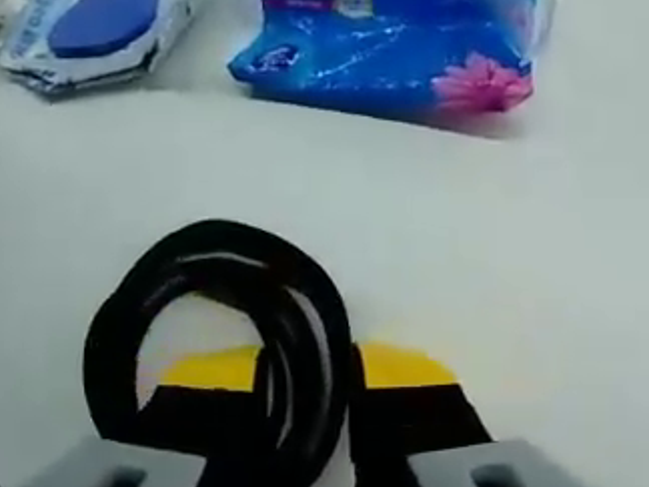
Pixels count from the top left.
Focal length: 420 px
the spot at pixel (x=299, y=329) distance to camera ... 130 mm
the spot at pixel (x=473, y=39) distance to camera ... 143 mm
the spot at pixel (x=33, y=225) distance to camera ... 195 mm
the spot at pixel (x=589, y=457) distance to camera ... 102 mm
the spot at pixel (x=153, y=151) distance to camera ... 186 mm
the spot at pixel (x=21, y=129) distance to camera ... 231 mm
